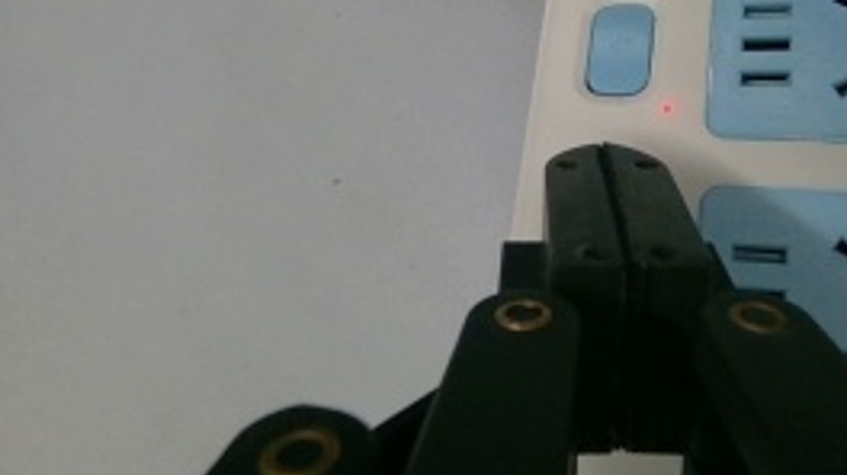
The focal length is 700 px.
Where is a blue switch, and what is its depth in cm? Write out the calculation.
Pixel: (620, 27)
Opposite edges: (588, 49), (649, 49)
Apparent size = 649 - 588 = 61 px
Real size: about 1.1 cm
Depth = focal length * real size / apparent size = 700 * 1.1 / 61 = 12.6 cm
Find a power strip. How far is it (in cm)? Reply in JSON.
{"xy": [752, 43], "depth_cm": 11.7}
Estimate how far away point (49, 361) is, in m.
0.176
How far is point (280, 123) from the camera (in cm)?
17.9
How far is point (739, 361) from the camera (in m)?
0.063
